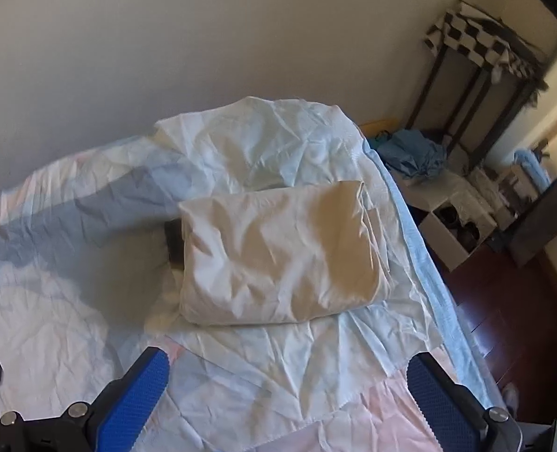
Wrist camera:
whats closer to the camera pixel (262, 154) or pixel (488, 450)
pixel (488, 450)
Which is further off, the dark wooden floor at (504, 314) or pixel (368, 269)?
dark wooden floor at (504, 314)
Say the depth of pixel (283, 354). [centimeters] Leave out the unit.
33.1
how far away is the dark wooden floor at (504, 314) from pixel (254, 276)
[centimeters] Leave out the unit.
117.5
how far is pixel (262, 154) from pixel (368, 269) in real life
[centimeters] Leave out the unit.
23.0
What is the distance between the camera and pixel (254, 276), in centimeters? Leave out the unit.
33.8
Which is closer to the camera if you compare pixel (128, 261) and pixel (264, 29)?
pixel (128, 261)
